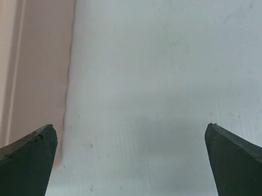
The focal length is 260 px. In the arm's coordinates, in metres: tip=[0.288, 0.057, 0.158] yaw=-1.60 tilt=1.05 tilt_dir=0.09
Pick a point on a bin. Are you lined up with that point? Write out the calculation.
Bin: at (42, 45)
Going straight down, the gripper lands at: (159, 135)
Error right in the image ≈ -0.094 m
Error up in the image ≈ 0.079 m
Image right, in the arm's axes = (cos(yaw), sin(yaw)) = (cos(-1.60), sin(-1.60)) = (-0.029, -1.000)
Image up, in the arm's axes = (-sin(yaw), cos(yaw)) = (1.000, -0.029)
Move = error right · image right + error up · image up = -0.094 · (-0.029, -1.000) + 0.079 · (1.000, -0.029) = (0.082, 0.092) m
New position = tip + move = (0.288, 0.057) + (0.082, 0.092) = (0.370, 0.149) m
Distance to move = √(0.082² + 0.092²) = 0.123 m
Lined up (within 0.02 m)? 0.123 ≥ 0.02, so no
